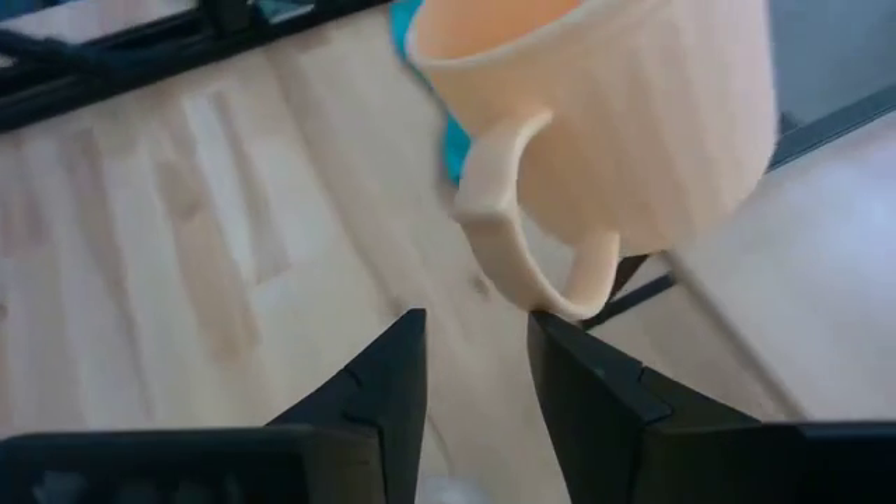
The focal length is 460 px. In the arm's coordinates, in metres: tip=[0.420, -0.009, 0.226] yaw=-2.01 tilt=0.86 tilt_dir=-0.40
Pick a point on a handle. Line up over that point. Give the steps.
Handle: at (486, 207)
Spot straight below the gripper: (477, 441)
Offset right in the picture: about -0.001 m
Offset up in the picture: about 0.014 m
Picture right, in the arm's axes = (cos(yaw), sin(yaw)) = (cos(-2.01), sin(-2.01)) = (-0.425, -0.905)
Picture up, in the arm's axes = (-sin(yaw), cos(yaw)) = (0.905, -0.425)
Move = offset right * picture right + offset up * picture up = -0.001 * (-0.425, -0.905) + 0.014 * (0.905, -0.425) = (0.013, -0.005) m
Target = tip + move = (0.420, -0.009) + (0.013, -0.005) = (0.433, -0.014) m
Distance to move = sqrt(0.013^2 + (-0.005)^2) = 0.014 m
Already lined up (within 0.02 m)? 0.014 < 0.02, so yes
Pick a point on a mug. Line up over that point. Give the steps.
Mug: at (608, 93)
Spot straight below the gripper: (477, 441)
Offset right in the picture: about 0.026 m
Offset up in the picture: about 0.037 m
Picture right, in the arm's axes = (cos(yaw), sin(yaw)) = (cos(-2.01), sin(-2.01)) = (-0.425, -0.905)
Picture up, in the arm's axes = (-sin(yaw), cos(yaw)) = (0.905, -0.425)
Move = offset right * picture right + offset up * picture up = 0.026 * (-0.425, -0.905) + 0.037 * (0.905, -0.425) = (0.022, -0.039) m
Target = tip + move = (0.420, -0.009) + (0.022, -0.039) = (0.442, -0.048) m
Distance to move = sqrt(0.022^2 + (-0.039)^2) = 0.045 m
Already lined up (within 0.02 m)? 0.045 >= 0.02, so no
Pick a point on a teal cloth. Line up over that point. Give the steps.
Teal cloth: at (452, 153)
Spot straight below the gripper: (477, 441)
Offset right in the picture: about -0.015 m
Offset up in the picture: about 0.243 m
Picture right, in the arm's axes = (cos(yaw), sin(yaw)) = (cos(-2.01), sin(-2.01)) = (-0.425, -0.905)
Picture up, in the arm's axes = (-sin(yaw), cos(yaw)) = (0.905, -0.425)
Move = offset right * picture right + offset up * picture up = -0.015 * (-0.425, -0.905) + 0.243 * (0.905, -0.425) = (0.226, -0.090) m
Target = tip + move = (0.420, -0.009) + (0.226, -0.090) = (0.646, -0.099) m
Distance to move = sqrt(0.226^2 + (-0.090)^2) = 0.243 m
Already lined up (within 0.02 m)? 0.243 >= 0.02, so no
